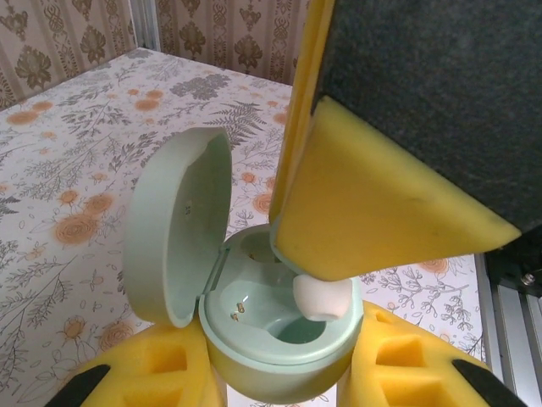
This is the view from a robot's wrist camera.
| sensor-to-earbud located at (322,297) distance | 7.4 centimetres. |
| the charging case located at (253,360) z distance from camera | 6.5 centimetres. |
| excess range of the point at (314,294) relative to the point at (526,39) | 3.8 centimetres. |
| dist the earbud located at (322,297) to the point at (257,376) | 2.1 centimetres. |
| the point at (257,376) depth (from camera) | 6.5 centimetres. |
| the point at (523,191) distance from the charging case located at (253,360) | 5.4 centimetres. |
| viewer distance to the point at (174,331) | 7.2 centimetres. |
